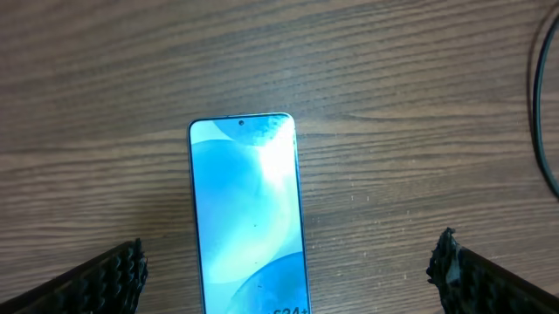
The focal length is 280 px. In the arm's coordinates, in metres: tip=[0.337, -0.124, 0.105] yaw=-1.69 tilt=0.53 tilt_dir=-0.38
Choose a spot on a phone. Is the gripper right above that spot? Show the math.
Phone: pixel (249, 219)
Going straight down, the gripper lands at: (255, 211)
Offset right in the image ≈ -0.004 m
Offset up in the image ≈ -0.006 m
Image right, in the arm's axes = (cos(yaw), sin(yaw)) = (cos(-1.69), sin(-1.69)) = (-0.119, -0.993)
Image up, in the arm's axes = (-sin(yaw), cos(yaw)) = (0.993, -0.119)
Move = offset right · image right + offset up · image up = -0.004 · (-0.119, -0.993) + (-0.006) · (0.993, -0.119) = (-0.005, 0.005) m
Goal = tip + move = (0.337, -0.124) + (-0.005, 0.005) = (0.332, -0.119) m
Length of the move = √((-0.005)² + 0.005²) = 0.007 m
Lined up (within 0.02 m)? 0.007 < 0.02, so yes
